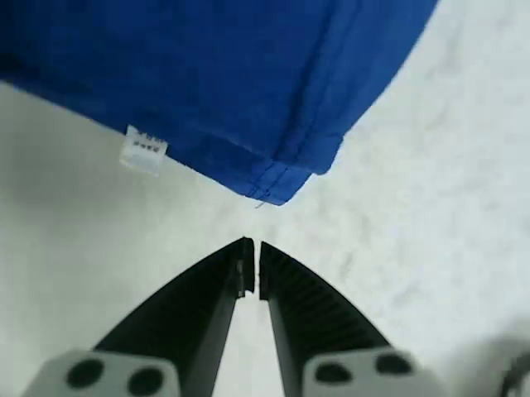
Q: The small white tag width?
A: My estimate is 1.6 cm.
